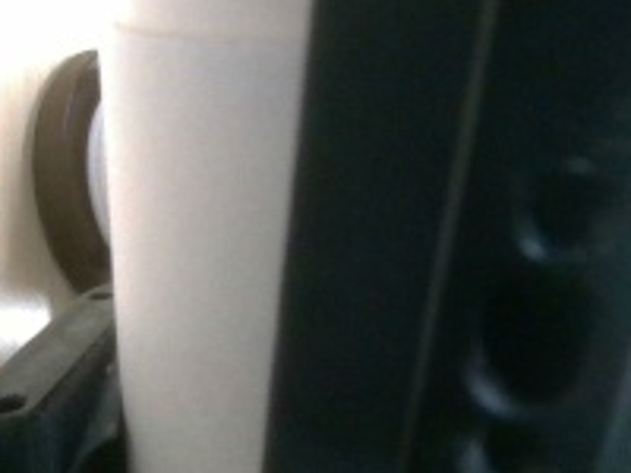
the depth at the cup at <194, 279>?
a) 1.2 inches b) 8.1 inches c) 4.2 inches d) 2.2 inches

d)

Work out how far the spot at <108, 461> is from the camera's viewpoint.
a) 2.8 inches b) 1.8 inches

a)

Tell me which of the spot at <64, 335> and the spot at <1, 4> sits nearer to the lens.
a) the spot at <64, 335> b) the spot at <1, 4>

a)

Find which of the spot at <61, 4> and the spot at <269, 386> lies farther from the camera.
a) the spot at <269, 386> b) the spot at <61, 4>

b)

